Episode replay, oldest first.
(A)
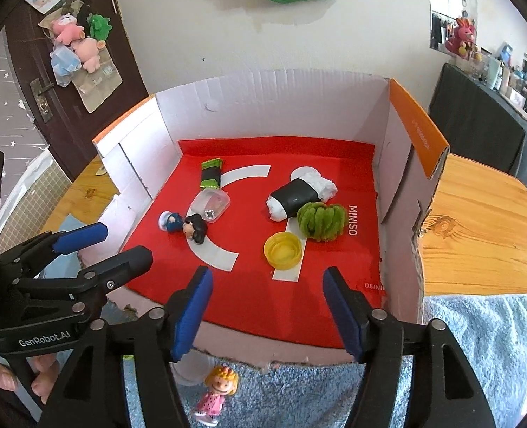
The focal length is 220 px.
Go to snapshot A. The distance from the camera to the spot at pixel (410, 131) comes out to 11.4 cm.
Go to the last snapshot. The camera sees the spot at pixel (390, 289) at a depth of 13.0 cm.
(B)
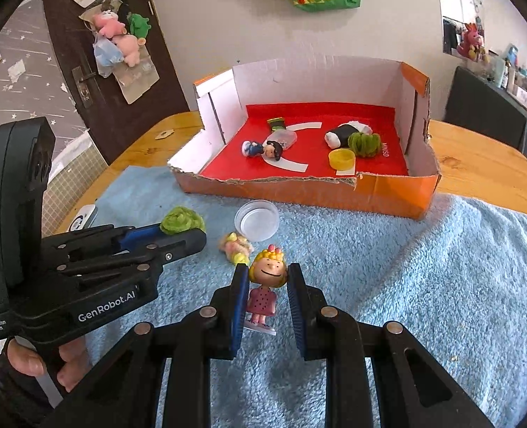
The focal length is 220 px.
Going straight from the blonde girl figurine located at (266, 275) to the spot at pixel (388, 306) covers 8.8 cm.
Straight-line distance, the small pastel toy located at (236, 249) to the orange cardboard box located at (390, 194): 13.4 cm.
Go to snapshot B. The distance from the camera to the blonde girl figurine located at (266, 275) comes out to 11.1 cm.
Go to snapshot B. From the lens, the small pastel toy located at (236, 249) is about 17.8 cm away.
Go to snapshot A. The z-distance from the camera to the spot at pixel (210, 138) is 26.5 cm.
